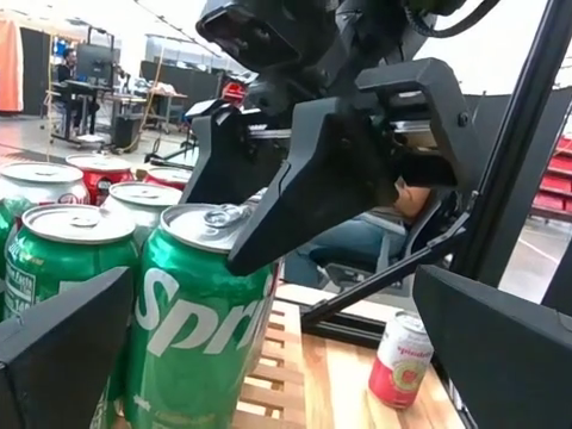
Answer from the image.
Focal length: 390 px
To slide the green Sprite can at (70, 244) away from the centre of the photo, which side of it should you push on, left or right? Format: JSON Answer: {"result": "right"}
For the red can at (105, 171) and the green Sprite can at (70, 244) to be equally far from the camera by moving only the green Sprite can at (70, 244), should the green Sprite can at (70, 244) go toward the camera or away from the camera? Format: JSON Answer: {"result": "away from the camera"}
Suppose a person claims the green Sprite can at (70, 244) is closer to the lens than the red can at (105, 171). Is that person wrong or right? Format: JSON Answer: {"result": "right"}
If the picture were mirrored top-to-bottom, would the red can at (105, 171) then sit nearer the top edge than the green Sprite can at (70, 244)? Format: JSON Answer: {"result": "no"}
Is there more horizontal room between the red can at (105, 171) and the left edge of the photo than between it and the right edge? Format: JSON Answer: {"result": "no"}
